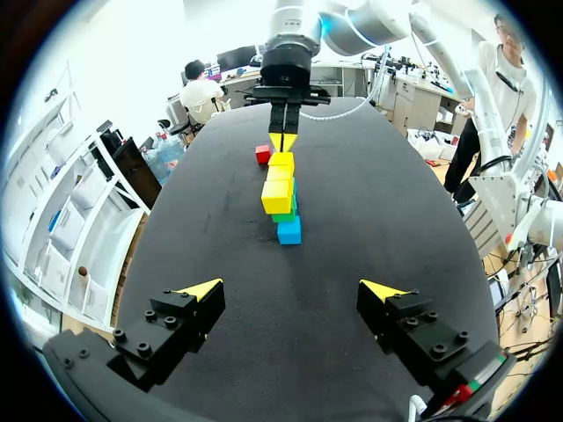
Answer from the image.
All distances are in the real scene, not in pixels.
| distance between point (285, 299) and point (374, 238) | 156mm |
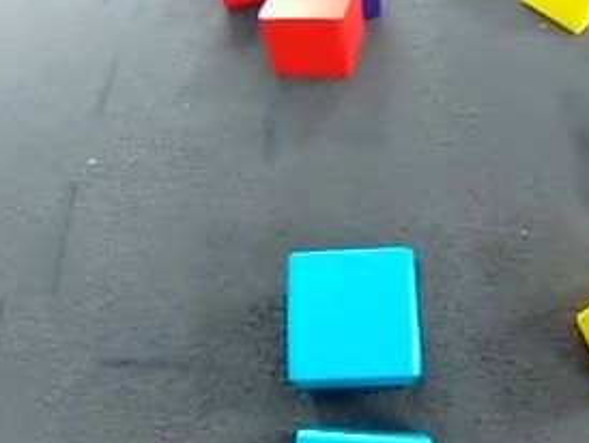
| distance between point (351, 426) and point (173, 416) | 56mm |
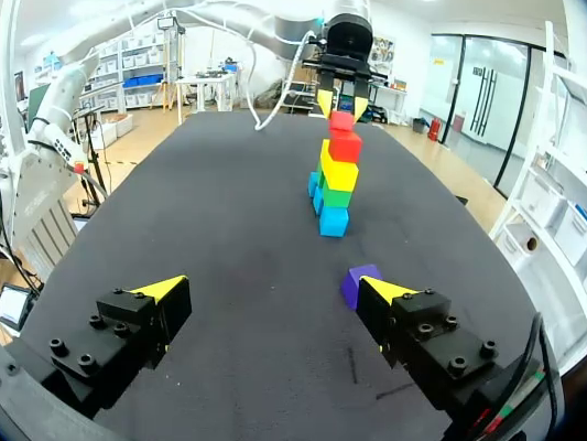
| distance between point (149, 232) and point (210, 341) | 166mm |
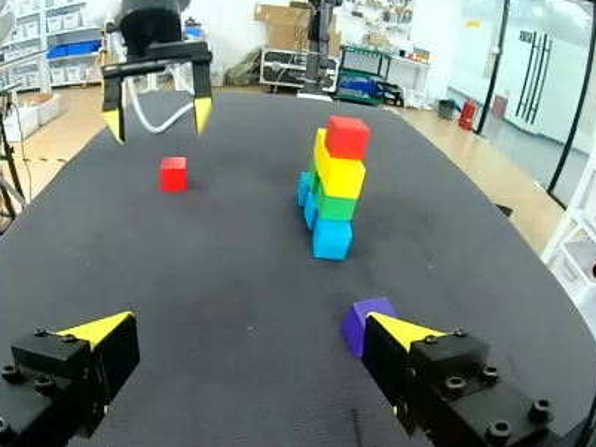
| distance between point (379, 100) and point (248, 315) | 4624mm |
